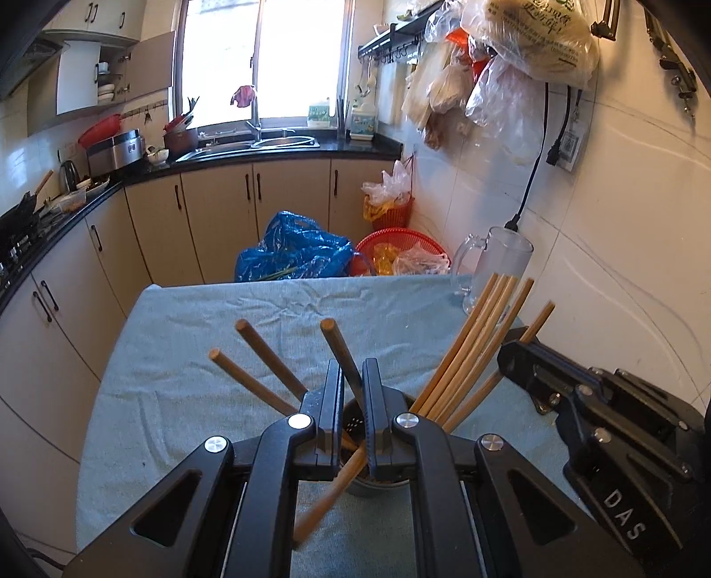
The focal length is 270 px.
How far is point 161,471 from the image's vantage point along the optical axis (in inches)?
7.73

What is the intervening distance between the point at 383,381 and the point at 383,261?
584 mm

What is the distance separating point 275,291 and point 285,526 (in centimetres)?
42.7

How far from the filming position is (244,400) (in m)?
0.291

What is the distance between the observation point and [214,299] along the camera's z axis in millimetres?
418

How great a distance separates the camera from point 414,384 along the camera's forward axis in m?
0.333

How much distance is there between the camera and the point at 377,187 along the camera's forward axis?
1099mm

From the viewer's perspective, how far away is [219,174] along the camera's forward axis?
1076 mm

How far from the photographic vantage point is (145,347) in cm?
32.1

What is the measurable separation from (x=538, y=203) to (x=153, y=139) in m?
2.011

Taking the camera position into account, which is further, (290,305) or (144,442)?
(290,305)

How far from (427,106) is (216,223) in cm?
109.2

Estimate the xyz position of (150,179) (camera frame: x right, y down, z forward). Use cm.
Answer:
(-99.6, -57.1, 97.6)

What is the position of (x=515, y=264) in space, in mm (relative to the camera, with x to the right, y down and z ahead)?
(244, -47, 360)

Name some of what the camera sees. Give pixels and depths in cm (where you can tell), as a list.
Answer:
- cloth-covered table (200, 356): 32.9 cm
- metal utensil cup (391, 483)
- blue bag (293, 254): 77.5 cm
- dark chopstick (340, 347)

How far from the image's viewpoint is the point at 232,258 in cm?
137.0

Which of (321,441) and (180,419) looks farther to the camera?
(180,419)

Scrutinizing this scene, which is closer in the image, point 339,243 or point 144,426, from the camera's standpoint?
point 144,426
